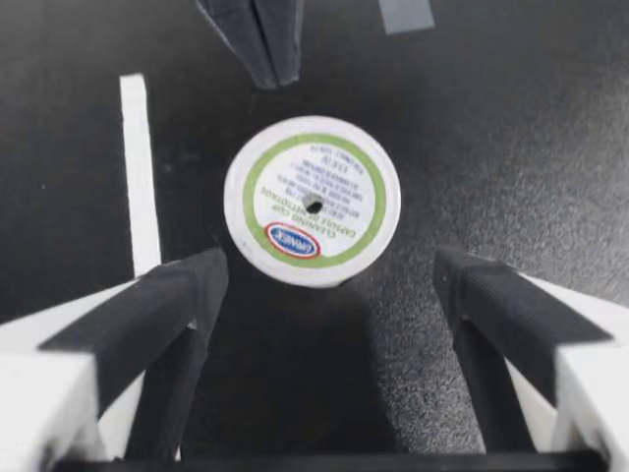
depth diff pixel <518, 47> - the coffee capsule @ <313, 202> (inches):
2.3
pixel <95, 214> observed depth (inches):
8.7
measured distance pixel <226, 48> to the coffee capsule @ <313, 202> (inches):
3.7
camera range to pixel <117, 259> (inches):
8.5
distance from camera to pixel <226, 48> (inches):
9.4
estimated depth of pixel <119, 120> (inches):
9.1
